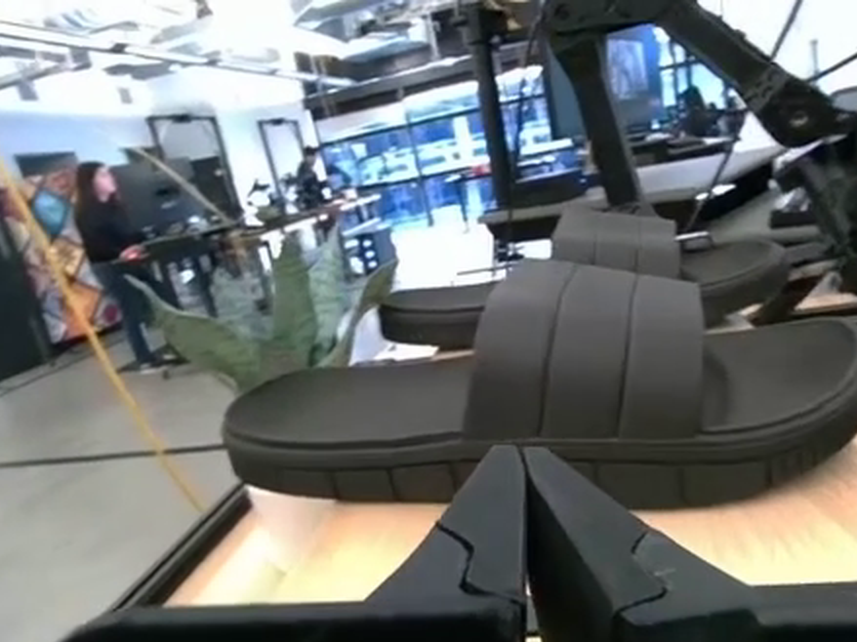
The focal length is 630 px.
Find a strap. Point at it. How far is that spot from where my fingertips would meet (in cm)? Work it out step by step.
Where the fingertips would meet: pixel (520, 468), depth ≈ 11.0 cm
Strap: pixel (627, 242), depth ≈ 37.6 cm
Forward = object depth − fingertip depth = 37.6 − 11.0 = 26.6 cm
Right of the fingertips ≈ 8.8 cm
Down from the fingertips ≈ -8.7 cm
Straight-line distance = √(forward² + right² + down²) = √(26.6² + 8.8² + (-8.7)²) = 29.3 cm
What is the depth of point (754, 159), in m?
1.254
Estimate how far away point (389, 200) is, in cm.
468.5
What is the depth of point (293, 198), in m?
4.726
